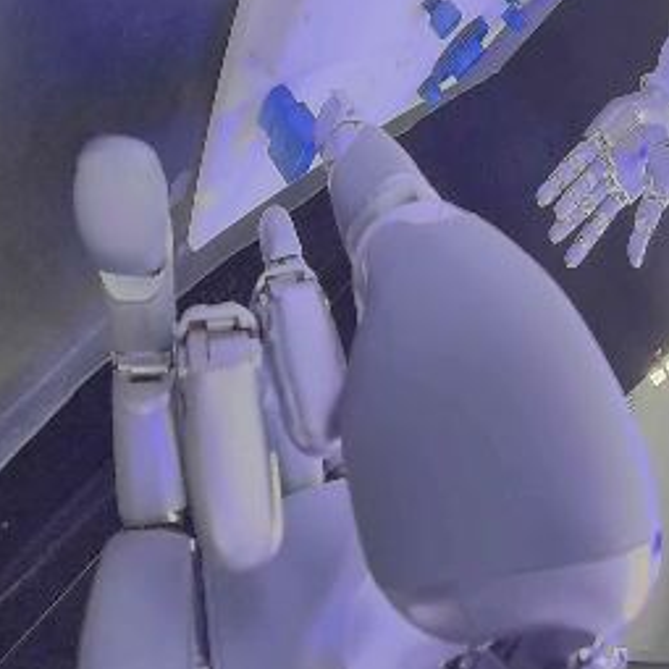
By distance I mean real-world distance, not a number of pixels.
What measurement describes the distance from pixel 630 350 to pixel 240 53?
4.415 ft

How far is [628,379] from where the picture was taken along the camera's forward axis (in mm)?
975

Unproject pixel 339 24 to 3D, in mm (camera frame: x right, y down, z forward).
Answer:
(0, -78, 93)

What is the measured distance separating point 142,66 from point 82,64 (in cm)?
1.8

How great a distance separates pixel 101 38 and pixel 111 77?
1.2 centimetres

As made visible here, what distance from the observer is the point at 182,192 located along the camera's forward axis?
0.14 metres

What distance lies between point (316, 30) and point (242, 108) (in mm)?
42

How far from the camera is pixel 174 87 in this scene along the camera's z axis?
0.292ft

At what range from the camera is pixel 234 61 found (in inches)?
3.65

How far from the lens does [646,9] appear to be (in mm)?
397

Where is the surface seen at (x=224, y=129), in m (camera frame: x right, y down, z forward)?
(-0.043, -0.060, 0.121)

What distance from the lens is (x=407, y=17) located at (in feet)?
0.40

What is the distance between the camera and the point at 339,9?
85 millimetres

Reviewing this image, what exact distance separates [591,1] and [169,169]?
0.85m

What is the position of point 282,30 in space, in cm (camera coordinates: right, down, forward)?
(-1.6, -6.5, 8.0)

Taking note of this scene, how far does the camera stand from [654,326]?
89.4 cm

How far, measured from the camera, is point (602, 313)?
0.92 metres
